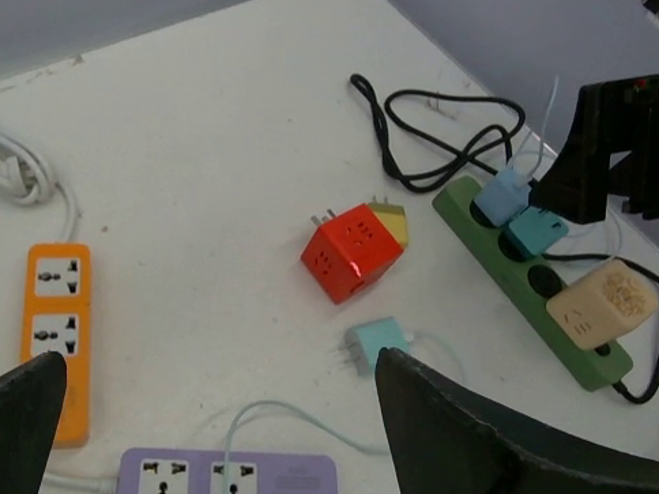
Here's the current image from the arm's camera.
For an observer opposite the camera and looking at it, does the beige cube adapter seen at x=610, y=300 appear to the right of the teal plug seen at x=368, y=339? No.
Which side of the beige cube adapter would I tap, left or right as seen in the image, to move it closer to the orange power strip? Right.
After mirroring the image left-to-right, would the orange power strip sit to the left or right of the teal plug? Right.
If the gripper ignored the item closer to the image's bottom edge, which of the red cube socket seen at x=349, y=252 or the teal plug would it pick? The red cube socket.
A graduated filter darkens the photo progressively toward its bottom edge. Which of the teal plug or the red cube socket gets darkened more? The teal plug.
